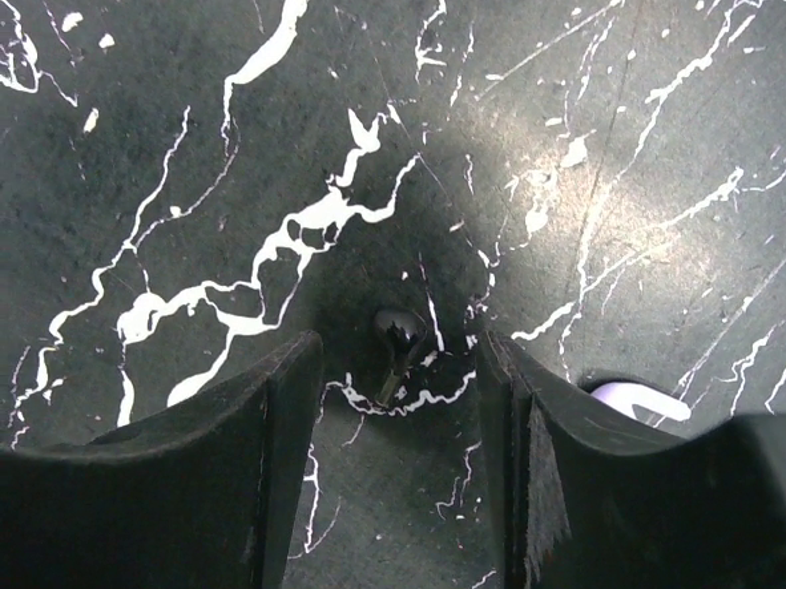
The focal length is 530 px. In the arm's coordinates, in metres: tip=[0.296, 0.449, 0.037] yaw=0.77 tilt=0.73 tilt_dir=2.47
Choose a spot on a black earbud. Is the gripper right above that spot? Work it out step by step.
Black earbud: pixel (395, 335)
Spot straight below the gripper: (405, 326)
Gap right in the picture ~ -0.004 m
Gap up in the picture ~ -0.002 m
Picture right, in the arm's axes = (cos(yaw), sin(yaw)) = (cos(0.77), sin(0.77)) = (0.718, 0.696)
Picture up, in the arm's axes = (-sin(yaw), cos(yaw)) = (-0.696, 0.718)
Move = gap right * picture right + gap up * picture up = -0.004 * (0.718, 0.696) + (-0.002) * (-0.696, 0.718) = (-0.001, -0.004) m
Target = tip + move = (0.296, 0.449) + (-0.001, -0.004) = (0.295, 0.445) m
Distance to move = sqrt((-0.001)**2 + (-0.004)**2) = 0.004 m
Lined up (within 0.02 m)? 0.004 < 0.02, so yes
